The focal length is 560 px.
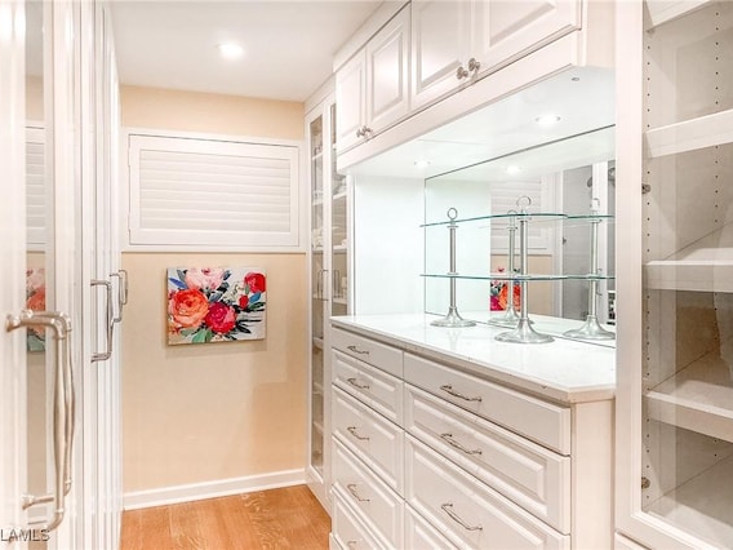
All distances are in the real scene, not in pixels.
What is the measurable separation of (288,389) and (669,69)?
287 centimetres

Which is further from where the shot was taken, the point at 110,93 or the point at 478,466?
the point at 110,93

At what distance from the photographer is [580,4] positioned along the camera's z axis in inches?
48.2

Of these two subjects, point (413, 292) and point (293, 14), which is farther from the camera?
point (413, 292)

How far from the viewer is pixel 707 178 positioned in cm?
107

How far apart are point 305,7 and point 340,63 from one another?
0.46 m

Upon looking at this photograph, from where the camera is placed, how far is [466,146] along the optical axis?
211cm

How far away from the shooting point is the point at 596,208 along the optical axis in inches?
74.6

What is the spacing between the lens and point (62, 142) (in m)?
1.00

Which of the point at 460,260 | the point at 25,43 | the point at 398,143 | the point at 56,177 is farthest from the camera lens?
the point at 460,260

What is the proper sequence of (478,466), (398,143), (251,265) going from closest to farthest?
(478,466) < (398,143) < (251,265)

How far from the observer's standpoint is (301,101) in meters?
3.49

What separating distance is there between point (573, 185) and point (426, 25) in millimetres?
746

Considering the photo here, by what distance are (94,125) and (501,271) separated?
1.55m

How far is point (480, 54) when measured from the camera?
5.08 feet

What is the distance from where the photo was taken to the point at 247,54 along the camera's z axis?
270 centimetres

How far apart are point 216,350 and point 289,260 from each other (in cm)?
70

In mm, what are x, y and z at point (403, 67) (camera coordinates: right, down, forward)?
(131, -739, 2012)

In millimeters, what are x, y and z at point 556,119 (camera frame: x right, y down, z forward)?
(578, -472, 1707)

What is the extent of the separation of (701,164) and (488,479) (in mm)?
883

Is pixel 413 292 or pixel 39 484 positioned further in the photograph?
pixel 413 292

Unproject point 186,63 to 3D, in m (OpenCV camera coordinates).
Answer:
(-0.90, -1.05, 2.83)

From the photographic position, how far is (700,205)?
1089mm
